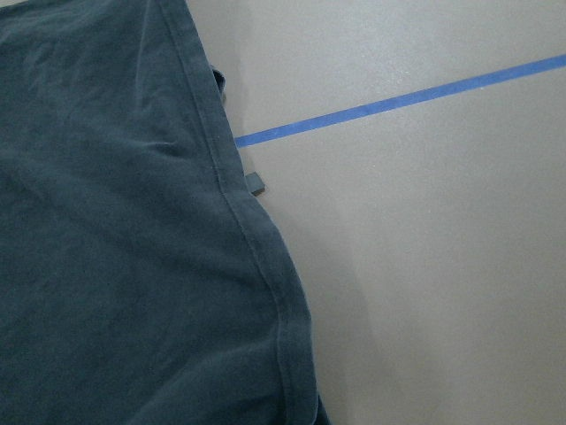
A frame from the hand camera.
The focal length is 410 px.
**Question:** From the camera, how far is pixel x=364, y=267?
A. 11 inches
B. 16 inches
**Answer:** A.

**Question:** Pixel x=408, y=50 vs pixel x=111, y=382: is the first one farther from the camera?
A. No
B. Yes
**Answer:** B.

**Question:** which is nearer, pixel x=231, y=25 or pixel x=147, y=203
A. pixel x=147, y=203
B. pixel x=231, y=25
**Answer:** A.

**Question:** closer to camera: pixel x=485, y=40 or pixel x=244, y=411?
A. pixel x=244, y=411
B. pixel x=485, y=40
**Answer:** A.

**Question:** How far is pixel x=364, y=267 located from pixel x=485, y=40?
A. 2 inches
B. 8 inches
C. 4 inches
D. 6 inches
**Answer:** B.

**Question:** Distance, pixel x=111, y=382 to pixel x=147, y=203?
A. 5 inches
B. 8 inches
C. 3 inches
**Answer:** A.

